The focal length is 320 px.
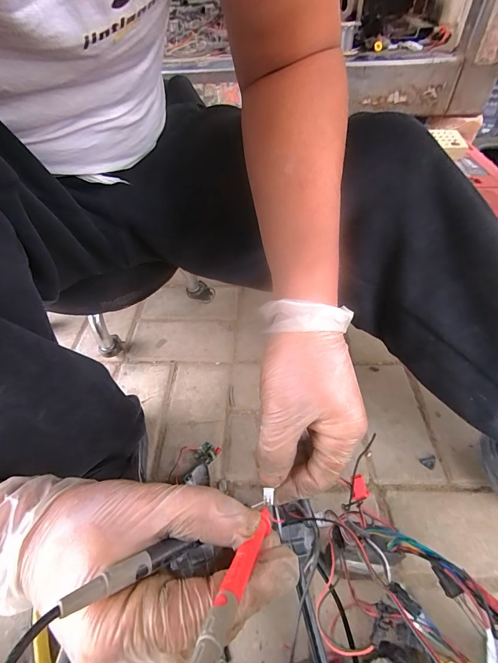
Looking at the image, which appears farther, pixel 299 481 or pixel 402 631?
pixel 402 631

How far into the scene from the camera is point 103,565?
13.5 cm

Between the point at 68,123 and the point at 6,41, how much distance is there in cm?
9.8

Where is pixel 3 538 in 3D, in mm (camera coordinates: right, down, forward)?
(-118, 99, 154)

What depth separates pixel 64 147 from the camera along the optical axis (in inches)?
10.98

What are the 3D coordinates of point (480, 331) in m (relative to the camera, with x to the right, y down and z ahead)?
(0.232, 0.000, 0.323)

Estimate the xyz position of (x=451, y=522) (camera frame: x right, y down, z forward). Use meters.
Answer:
(0.250, 0.237, 0.399)

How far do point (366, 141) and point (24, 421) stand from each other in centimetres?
34.0

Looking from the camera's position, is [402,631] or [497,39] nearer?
[402,631]

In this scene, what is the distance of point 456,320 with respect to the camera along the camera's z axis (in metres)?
0.326

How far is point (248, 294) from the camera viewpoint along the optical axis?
0.670m

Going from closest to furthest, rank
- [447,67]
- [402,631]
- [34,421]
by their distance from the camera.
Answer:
[34,421]
[402,631]
[447,67]

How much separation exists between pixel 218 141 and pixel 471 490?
0.543 m

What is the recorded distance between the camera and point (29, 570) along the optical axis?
14.7cm

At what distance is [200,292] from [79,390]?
419 millimetres

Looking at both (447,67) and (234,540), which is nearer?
(234,540)

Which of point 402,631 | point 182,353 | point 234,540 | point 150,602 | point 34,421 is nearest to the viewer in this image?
point 150,602

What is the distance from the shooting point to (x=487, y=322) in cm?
31.6

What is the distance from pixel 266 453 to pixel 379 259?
0.232 meters

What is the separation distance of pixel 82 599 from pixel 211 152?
408mm

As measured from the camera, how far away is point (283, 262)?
225 mm

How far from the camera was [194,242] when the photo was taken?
1.290ft

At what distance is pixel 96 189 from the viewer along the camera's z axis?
322mm
